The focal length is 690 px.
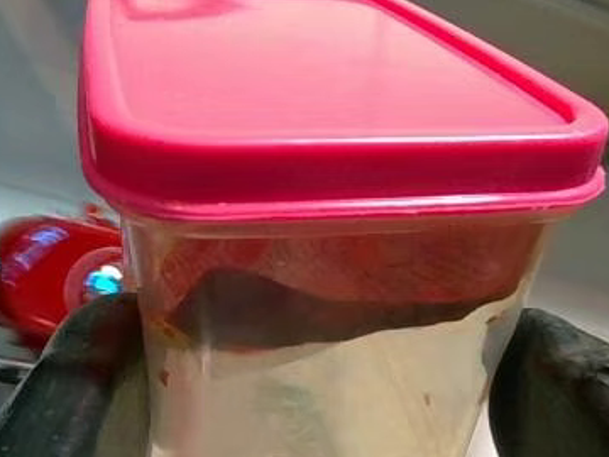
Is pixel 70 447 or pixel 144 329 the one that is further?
pixel 144 329

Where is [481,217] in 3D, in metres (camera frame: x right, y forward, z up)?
(0.019, 0.074, 0.001)

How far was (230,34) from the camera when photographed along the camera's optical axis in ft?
0.373

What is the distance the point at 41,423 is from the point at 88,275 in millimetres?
442

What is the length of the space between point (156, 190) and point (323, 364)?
3.6cm

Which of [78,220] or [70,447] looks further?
[78,220]

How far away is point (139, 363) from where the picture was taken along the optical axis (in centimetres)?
9.0

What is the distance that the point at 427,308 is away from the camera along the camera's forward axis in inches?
3.32

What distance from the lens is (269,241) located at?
0.074 m

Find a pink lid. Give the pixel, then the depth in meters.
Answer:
(323, 212), 0.068 meters

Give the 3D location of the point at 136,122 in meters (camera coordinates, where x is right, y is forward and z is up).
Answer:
(-0.016, 0.066, 0.010)

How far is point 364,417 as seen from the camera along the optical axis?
0.097 metres

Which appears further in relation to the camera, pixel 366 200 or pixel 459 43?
pixel 459 43

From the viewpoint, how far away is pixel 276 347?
0.280 ft

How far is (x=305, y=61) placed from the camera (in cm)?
10.2

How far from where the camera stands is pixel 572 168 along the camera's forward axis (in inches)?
2.95

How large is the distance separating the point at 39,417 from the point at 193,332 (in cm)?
2.1
